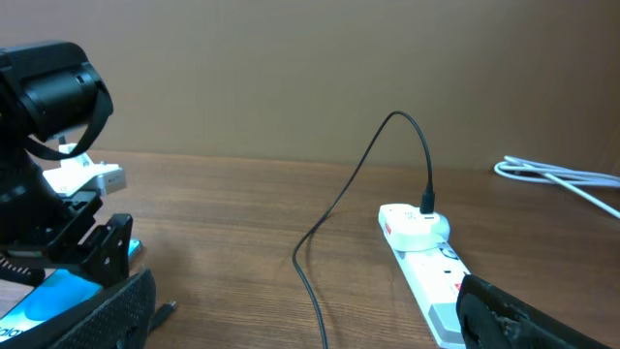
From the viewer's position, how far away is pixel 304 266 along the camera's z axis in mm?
370

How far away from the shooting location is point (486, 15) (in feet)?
1.679

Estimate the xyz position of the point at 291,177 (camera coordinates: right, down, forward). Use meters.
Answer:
(-0.029, 0.008, 0.582)

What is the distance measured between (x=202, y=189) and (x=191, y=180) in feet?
0.147

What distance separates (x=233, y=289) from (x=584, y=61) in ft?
2.169

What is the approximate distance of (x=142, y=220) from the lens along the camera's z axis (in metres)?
0.449

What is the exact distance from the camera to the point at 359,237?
42.1 centimetres

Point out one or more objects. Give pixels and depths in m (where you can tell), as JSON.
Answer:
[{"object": "plug", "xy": [167, 310], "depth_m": 0.306}, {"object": "cable", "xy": [311, 232]}, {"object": "socket", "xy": [425, 257], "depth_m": 0.349}]

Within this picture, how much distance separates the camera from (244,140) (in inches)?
25.58

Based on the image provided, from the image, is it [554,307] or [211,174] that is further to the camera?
[211,174]

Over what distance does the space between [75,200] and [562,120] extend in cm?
75.0

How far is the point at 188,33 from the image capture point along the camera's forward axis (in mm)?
568

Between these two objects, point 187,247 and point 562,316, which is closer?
point 562,316

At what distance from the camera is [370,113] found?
603 mm

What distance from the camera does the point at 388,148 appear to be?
0.630 m

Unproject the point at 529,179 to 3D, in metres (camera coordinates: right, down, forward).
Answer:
(0.418, 0.012, 0.586)

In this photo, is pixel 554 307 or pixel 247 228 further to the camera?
pixel 247 228

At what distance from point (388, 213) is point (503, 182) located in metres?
0.329
